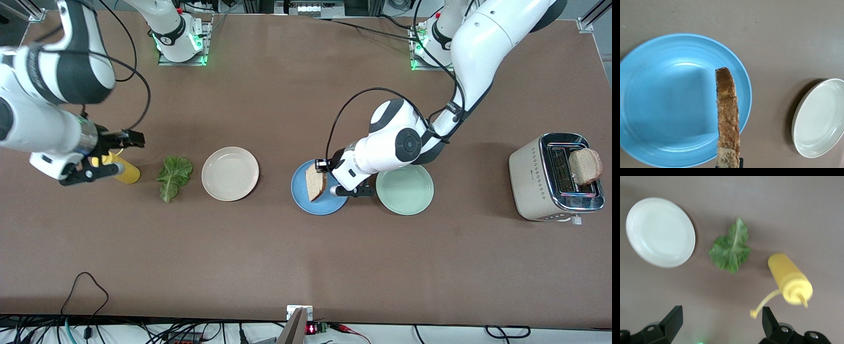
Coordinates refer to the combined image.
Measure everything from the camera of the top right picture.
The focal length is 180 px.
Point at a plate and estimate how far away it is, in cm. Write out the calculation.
Location: (662, 104)
Endpoints: (623, 150), (730, 50)
Span in the image = sqrt((730 - 623)^2 + (150 - 50)^2) = 146 px
Actual span ≈ 19.4 cm
Depth = focal length * actual span / span in the image = 180 * 19.4 / 146 = 23.9 cm
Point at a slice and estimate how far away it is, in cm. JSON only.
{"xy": [728, 122], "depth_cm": 12.7}
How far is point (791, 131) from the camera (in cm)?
39.2
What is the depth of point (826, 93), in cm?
42.0
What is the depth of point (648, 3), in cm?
22.0
